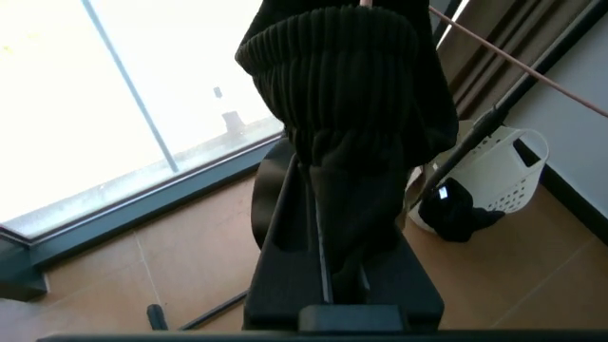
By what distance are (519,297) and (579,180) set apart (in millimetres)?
555

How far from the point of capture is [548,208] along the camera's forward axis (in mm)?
1335

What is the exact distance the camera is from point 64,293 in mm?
1068

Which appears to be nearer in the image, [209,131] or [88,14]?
[88,14]

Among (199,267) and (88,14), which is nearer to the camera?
(88,14)

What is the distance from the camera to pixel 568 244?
1249 millimetres

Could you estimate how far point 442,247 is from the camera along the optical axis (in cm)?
121.9

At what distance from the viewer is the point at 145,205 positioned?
1202 millimetres

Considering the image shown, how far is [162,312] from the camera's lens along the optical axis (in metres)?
1.041

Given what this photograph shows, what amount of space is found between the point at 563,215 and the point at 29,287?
207.8cm

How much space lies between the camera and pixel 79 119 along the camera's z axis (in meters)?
0.949

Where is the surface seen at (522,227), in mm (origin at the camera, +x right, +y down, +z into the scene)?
(939, 235, 1281)

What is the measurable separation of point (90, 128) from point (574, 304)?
182.5cm

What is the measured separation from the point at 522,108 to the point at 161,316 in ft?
5.483

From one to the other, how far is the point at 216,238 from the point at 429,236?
0.857 metres

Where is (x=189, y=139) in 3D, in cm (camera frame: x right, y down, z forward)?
(-44.0, -13.1, 121.8)

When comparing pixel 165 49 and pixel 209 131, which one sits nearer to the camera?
pixel 165 49

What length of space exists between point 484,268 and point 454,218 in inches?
12.58

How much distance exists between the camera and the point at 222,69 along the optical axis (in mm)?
1054

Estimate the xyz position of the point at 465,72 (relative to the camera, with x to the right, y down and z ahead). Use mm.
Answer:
(688, -413, 1262)

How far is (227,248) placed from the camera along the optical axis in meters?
1.176
